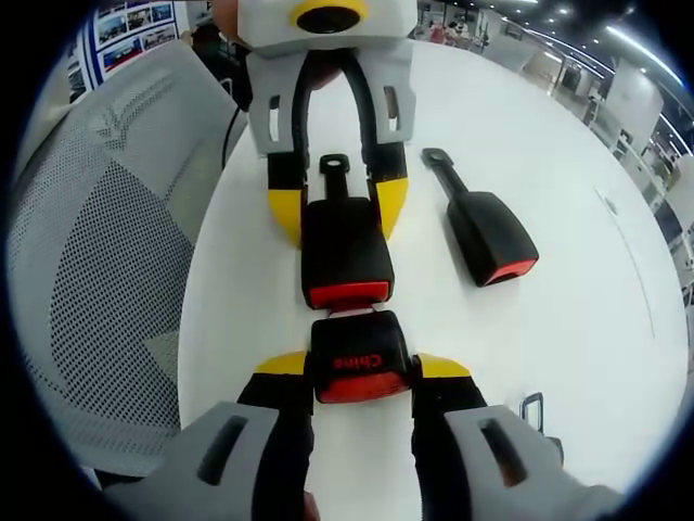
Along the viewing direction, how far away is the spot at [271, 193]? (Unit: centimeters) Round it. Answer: 12 cm
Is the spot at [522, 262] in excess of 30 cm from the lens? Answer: no
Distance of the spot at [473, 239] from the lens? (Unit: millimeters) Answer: 145 mm
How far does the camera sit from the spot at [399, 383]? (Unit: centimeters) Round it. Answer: 10 cm
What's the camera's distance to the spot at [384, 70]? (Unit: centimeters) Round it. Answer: 9 cm
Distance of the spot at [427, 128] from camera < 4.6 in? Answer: no
